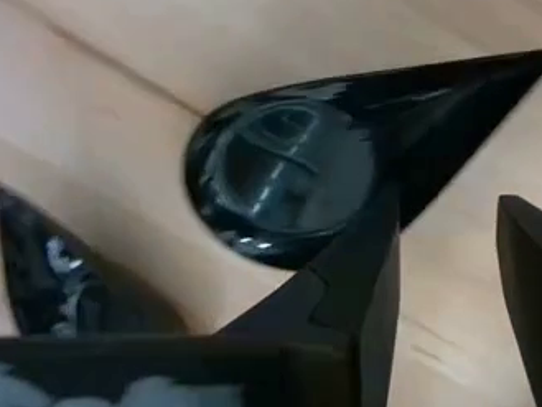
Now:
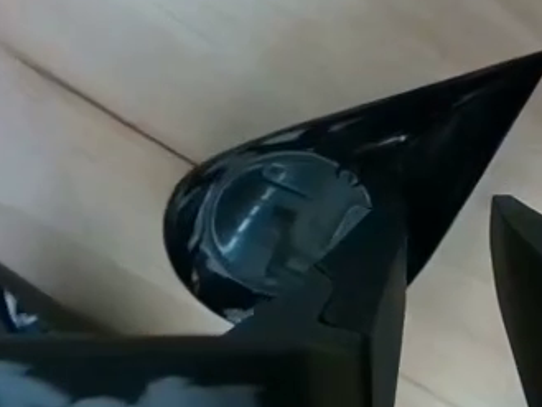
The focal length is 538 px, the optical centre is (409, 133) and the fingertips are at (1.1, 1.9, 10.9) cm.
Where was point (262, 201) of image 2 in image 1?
[272, 147]
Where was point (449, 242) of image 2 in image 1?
[446, 198]
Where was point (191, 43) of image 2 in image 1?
[202, 10]
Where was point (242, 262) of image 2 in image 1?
[251, 200]
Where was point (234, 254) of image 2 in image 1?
[243, 192]
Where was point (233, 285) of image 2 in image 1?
[242, 222]
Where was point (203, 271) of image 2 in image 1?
[214, 205]
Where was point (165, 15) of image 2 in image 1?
out of view
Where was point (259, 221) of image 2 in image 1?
[268, 164]
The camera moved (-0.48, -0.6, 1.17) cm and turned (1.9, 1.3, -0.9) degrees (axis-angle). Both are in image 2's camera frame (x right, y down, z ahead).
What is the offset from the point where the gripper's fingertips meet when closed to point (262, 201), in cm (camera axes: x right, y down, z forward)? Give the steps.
In image 1: (272, 147)
Lens distortion: small
With the camera's turn undone = (272, 147) rotated by (-1.9, -1.3, 0.9) degrees = (258, 163)
Parallax in y = 163 - 201 = -38 px
Pixels from centre = 163 - 133 = 30 px
Depth = (focal length * move down - pixels from centre * move ahead) / parallax = (538 * (-0.6) - 30 * 1.17) / (-38) = (-322.8 - 35.1) / (-38) = -357.9 / (-38) = 9.4 cm
Right of the camera = (x - centre x) * depth / focal length = (262 - 409) * 9.4 / 538 = -2.6 cm
Down from the camera = (y - centre y) * depth / focal length = (201 - 133) * 9.4 / 538 = 1.2 cm
Offset = (right, down, depth) - fingertips = (-2.6, 1.2, 9.4) - (1.1, 1.9, 10.9) = (-3.7, -0.7, -1.5) cm
Between the fingers? maybe
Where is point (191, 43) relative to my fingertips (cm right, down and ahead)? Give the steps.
In image 1: (202, 10)
Lens distortion: small
With the camera's turn undone = (202, 10) rotated by (-1.9, -1.3, 0.9) degrees = (191, 24)
Parallax in y = 24 - 43 = -19 px
Pixels from centre = 24 - 133 = -109 px
Depth = (focal length * move down - pixels from centre * move ahead) / parallax = (538 * (-0.6) - (-109) * 1.17) / (-19) = (-322.8 - (-127.53)) / (-19) = -195.27 / (-19) = 10.3 cm
Right of the camera = (x - centre x) * depth / focal length = (191 - 409) * 10.3 / 538 = -4.2 cm
Down from the camera = (y - centre y) * depth / focal length = (43 - 133) * 10.3 / 538 = -1.7 cm
Offset = (right, down, depth) - fingertips = (-4.2, -1.7, 10.3) - (1.1, 1.9, 10.9) = (-5.3, -3.6, -0.6) cm
Between the fingers? no
